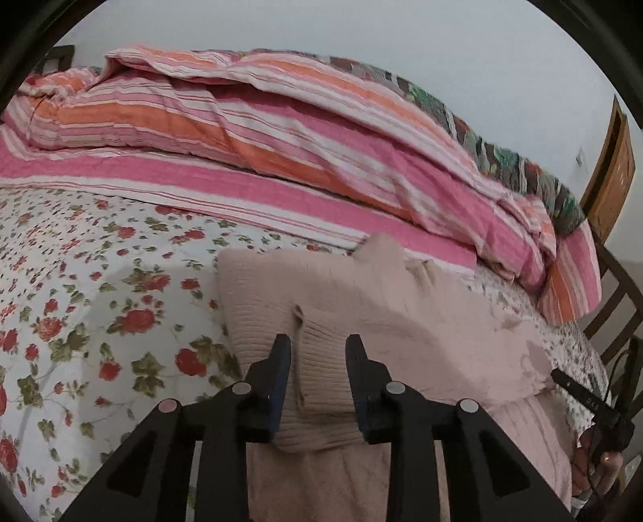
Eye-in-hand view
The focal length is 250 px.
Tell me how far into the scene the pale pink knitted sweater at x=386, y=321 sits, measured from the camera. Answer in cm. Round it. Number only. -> 19
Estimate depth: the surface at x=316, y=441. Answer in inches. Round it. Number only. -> 4
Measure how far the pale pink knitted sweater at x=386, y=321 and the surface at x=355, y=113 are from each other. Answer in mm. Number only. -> 264
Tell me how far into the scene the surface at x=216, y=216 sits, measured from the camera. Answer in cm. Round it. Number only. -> 25
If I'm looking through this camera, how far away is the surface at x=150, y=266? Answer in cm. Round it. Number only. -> 16
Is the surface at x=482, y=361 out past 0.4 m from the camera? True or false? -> false
